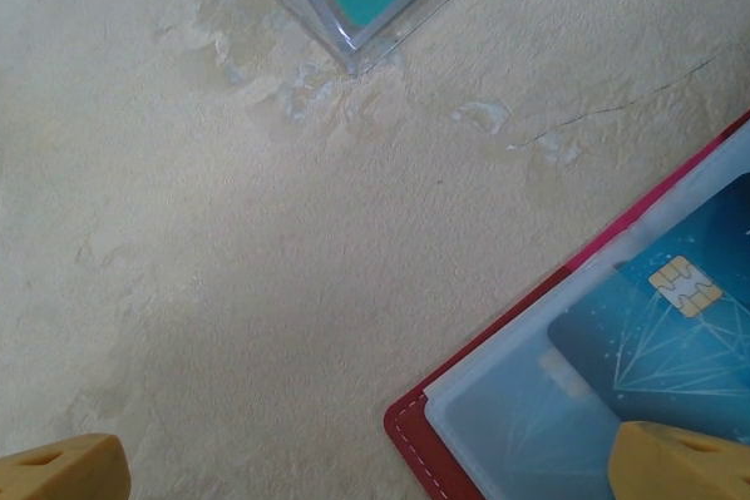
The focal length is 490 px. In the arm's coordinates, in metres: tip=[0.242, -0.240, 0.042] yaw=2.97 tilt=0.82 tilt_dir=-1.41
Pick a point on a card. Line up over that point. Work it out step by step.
Card: pixel (704, 312)
Spot straight below the gripper: (401, 445)
Error right in the picture ≈ 0.066 m
Error up in the picture ≈ 0.026 m
Picture right, in the arm's axes = (cos(yaw), sin(yaw)) = (cos(2.97), sin(2.97)) = (-0.985, 0.171)
Picture up, in the arm's axes = (-sin(yaw), cos(yaw)) = (-0.171, -0.985)
Move = error right × picture right + error up × picture up = 0.066 × (-0.985, 0.171) + 0.026 × (-0.171, -0.985) = (-0.069, -0.014) m
Goal = tip + move = (0.242, -0.240) + (-0.069, -0.014) = (0.173, -0.254) m
Length of the move = √((-0.069)² + (-0.014)²) = 0.070 m
Lined up to begin with (within 0.02 m)? 0.070 ≥ 0.02, so no
